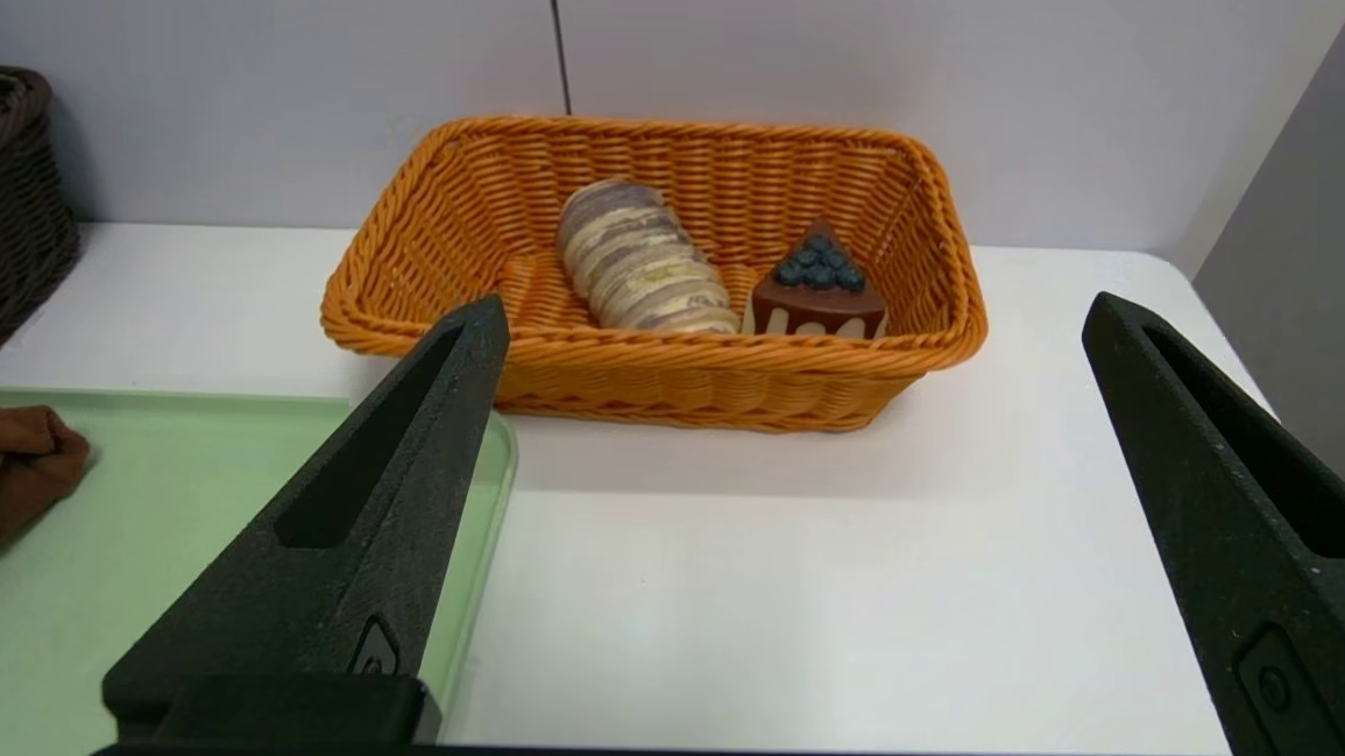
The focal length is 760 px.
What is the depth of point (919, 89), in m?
0.446
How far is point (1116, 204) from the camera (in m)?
0.501
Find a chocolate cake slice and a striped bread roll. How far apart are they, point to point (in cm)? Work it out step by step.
Chocolate cake slice: pixel (819, 294), depth ~ 38.4 cm
Striped bread roll: pixel (641, 259), depth ~ 40.2 cm
Difference in the image plane ~ 9.4 cm
Depth difference = 40.2 - 38.4 = 1.8 cm
Straight-line distance = sqrt(difference in the image plane**2 + depth difference**2) = sqrt(9.4**2 + 1.8**2) = 9.6 cm
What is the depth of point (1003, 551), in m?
0.351
